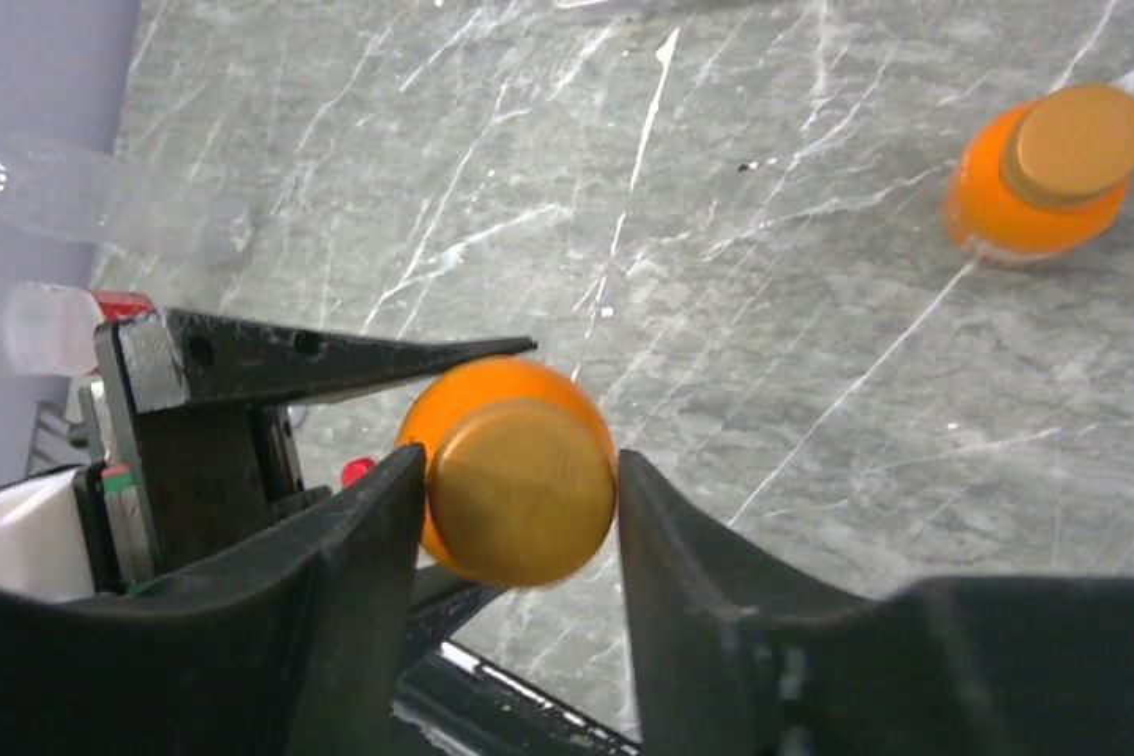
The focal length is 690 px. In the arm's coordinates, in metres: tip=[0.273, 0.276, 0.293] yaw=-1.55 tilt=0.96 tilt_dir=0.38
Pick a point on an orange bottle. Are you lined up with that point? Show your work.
Orange bottle: pixel (1045, 169)
Spot straight below the gripper: (518, 460)
Gap right in the image: about 0.123 m
Gap up in the image: about 0.092 m
Image right, in the arm's axes = (cos(yaw), sin(yaw)) = (cos(-1.55), sin(-1.55)) = (0.021, -1.000)
Image up, in the arm's axes = (-sin(yaw), cos(yaw)) = (1.000, 0.021)
Move = gap right * image right + gap up * image up = 0.123 * (0.021, -1.000) + 0.092 * (1.000, 0.021) = (0.095, -0.121) m
Target = tip + move = (0.273, 0.276) + (0.095, -0.121) = (0.368, 0.155) m
Distance to move = sqrt(0.095^2 + (-0.121)^2) = 0.154 m
Lined up (within 0.02 m)? 0.154 >= 0.02, so no
